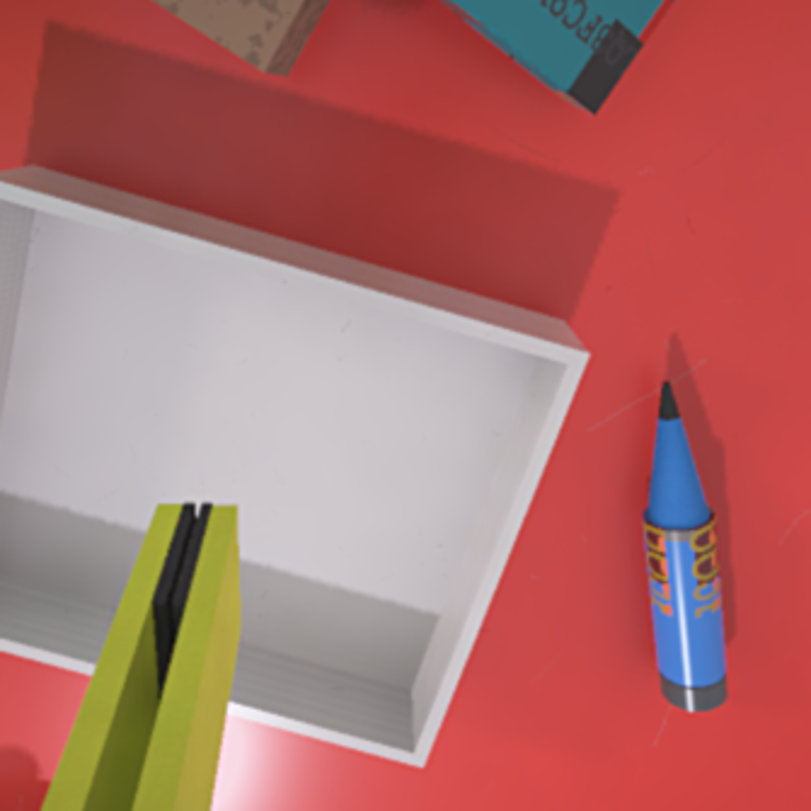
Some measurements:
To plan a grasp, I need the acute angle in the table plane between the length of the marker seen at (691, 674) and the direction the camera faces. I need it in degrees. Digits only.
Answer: 8
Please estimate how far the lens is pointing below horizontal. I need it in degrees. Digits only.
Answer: 70
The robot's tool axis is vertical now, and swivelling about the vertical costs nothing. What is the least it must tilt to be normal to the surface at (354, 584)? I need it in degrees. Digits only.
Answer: 0
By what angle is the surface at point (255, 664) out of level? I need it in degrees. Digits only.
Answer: 90
